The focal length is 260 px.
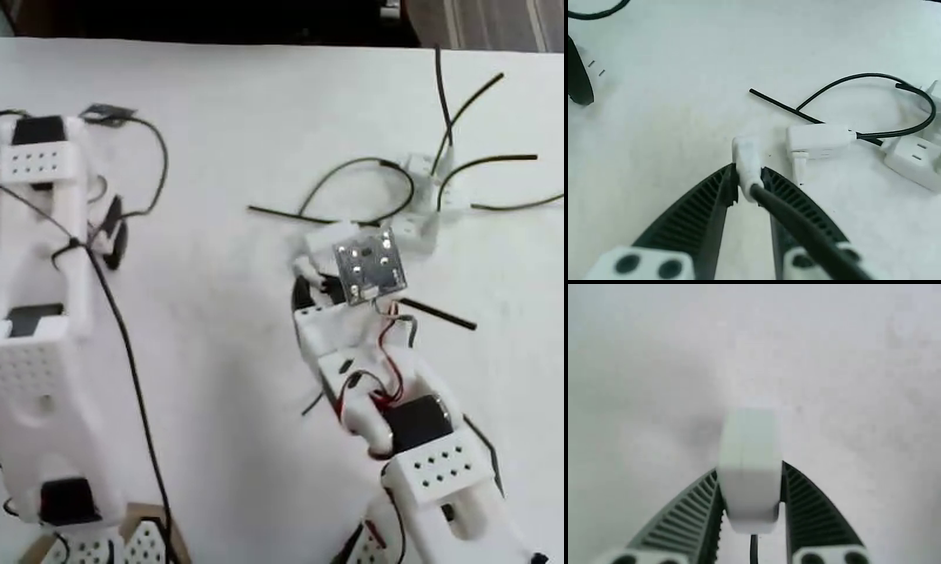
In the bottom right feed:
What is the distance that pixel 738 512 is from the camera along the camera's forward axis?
111 millimetres

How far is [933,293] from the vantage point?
99mm

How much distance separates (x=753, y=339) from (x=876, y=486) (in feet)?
0.400

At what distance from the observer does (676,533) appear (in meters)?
0.083

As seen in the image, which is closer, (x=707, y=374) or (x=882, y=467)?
(x=707, y=374)

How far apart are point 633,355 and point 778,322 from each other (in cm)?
6.2

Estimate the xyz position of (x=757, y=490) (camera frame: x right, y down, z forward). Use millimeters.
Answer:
(3, 26, 99)

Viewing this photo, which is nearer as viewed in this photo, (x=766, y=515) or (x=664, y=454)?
(x=766, y=515)

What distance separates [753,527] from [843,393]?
75mm

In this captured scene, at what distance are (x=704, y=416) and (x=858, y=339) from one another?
77mm

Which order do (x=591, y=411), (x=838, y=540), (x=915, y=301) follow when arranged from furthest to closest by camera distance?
1. (x=591, y=411)
2. (x=915, y=301)
3. (x=838, y=540)

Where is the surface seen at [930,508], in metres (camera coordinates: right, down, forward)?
(0.128, 0.061, 0.186)

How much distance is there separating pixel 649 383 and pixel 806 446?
0.279 feet

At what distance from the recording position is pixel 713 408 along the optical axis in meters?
0.128

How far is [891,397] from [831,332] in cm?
4.7

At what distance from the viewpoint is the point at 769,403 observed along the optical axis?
0.128 meters

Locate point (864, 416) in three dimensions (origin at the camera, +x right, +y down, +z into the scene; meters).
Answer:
(0.058, -0.002, 0.134)

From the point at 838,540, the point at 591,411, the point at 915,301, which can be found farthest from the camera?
the point at 591,411

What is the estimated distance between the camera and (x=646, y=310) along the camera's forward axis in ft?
0.329

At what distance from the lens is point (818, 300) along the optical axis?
0.099 meters

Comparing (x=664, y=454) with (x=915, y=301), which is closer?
(x=915, y=301)

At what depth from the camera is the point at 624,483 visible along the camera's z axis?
155 millimetres

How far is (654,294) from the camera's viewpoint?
97 mm
